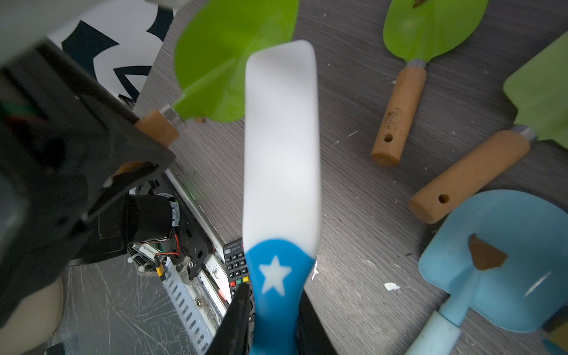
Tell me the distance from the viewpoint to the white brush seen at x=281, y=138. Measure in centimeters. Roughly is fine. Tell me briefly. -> Looking through the camera, the white brush seen at x=281, y=138 is about 9 cm away.
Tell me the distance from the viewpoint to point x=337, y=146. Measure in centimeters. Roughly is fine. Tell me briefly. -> Point x=337, y=146 is at a depth of 21 cm.
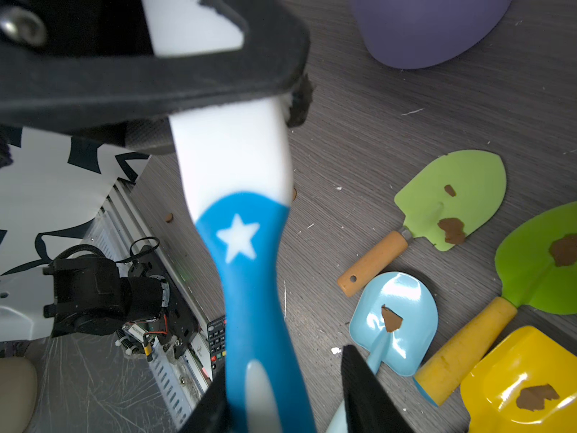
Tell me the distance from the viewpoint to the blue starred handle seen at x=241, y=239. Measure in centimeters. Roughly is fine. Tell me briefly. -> Looking through the camera, the blue starred handle seen at x=241, y=239 is about 7 cm away.
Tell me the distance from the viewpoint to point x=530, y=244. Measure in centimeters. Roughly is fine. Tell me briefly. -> Point x=530, y=244 is at a depth of 20 cm.
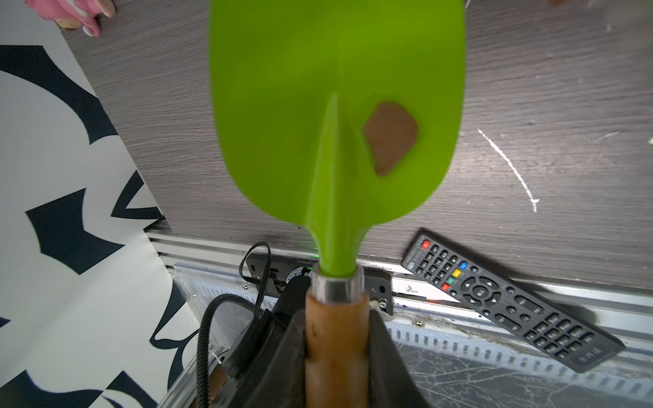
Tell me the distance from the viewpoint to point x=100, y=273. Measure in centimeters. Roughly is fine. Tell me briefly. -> Looking through the camera, point x=100, y=273 is about 33 cm away.
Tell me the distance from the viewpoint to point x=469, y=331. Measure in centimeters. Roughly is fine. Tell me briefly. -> Point x=469, y=331 is at a depth of 25 cm.
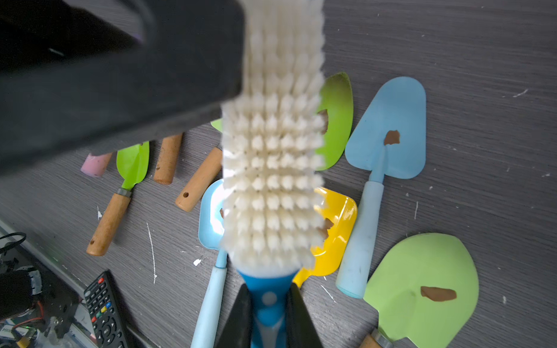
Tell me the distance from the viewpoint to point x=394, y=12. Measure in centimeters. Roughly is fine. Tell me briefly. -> Looking through the camera, point x=394, y=12 is about 23 cm away.
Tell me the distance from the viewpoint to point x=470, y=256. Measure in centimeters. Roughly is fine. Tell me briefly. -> Point x=470, y=256 is at a depth of 18 cm.
